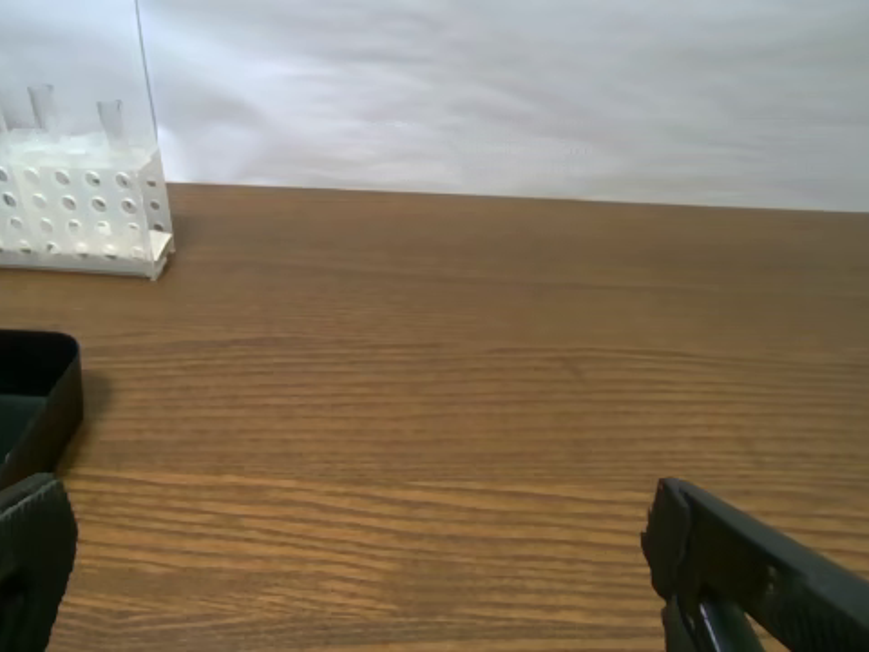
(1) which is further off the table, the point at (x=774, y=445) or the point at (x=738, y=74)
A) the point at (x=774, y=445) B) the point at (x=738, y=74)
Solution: B
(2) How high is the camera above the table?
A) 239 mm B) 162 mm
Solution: A
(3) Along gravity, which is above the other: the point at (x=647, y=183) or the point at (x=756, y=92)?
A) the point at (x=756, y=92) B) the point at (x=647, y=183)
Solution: A
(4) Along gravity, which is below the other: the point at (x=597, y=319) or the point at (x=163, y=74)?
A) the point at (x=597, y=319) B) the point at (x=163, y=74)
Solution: A
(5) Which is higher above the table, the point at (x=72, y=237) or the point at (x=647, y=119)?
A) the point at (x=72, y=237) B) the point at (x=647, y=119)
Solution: B
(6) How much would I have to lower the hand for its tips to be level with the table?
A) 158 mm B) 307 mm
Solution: A
